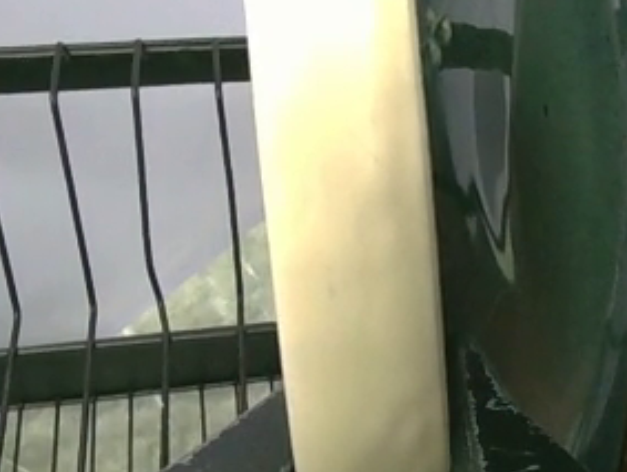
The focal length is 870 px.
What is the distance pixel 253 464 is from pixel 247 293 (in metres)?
0.433

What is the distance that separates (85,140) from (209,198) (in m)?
0.097

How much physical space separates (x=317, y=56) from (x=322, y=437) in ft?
0.114

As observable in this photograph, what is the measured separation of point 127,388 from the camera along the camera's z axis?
458 mm

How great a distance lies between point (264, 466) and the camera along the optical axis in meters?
0.089

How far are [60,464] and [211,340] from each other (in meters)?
0.106

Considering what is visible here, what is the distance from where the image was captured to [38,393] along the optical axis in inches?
17.98

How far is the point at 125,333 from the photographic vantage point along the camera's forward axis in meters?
0.521

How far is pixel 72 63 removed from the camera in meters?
0.276

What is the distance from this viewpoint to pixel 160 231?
51.6 centimetres

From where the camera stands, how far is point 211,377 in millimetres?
453

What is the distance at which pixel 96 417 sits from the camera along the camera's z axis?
1.562 ft

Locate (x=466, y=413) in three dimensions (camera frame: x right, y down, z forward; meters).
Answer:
(0.018, 0.021, 0.102)

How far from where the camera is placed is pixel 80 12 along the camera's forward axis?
0.390 m

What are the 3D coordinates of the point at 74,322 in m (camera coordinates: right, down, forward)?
(-0.129, 0.048, 0.499)

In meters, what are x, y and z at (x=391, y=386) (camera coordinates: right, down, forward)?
(0.007, 0.014, 0.081)
